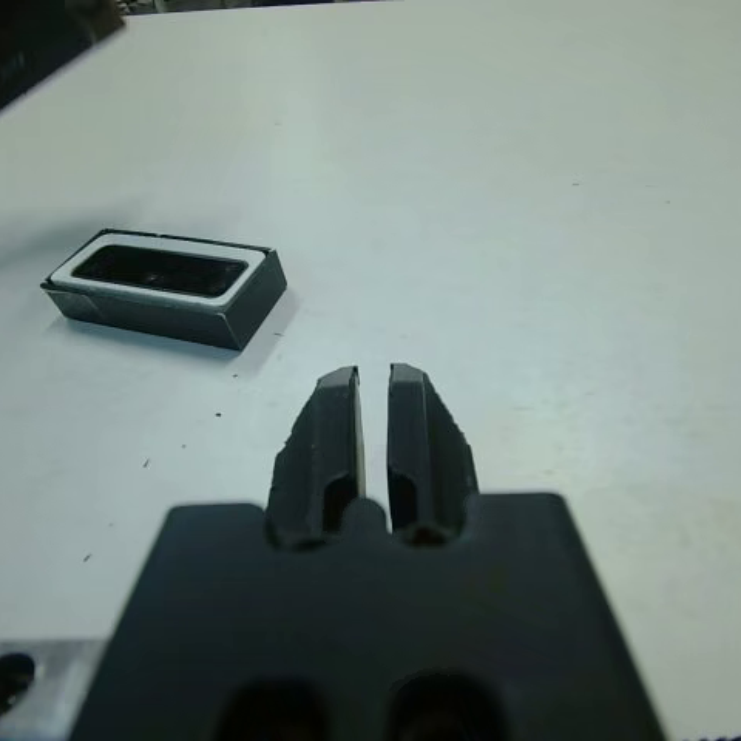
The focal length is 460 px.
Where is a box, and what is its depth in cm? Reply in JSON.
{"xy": [164, 287], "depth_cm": 20.6}
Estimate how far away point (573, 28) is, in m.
0.437
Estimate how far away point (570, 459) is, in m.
0.156
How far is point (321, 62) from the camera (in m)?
0.455
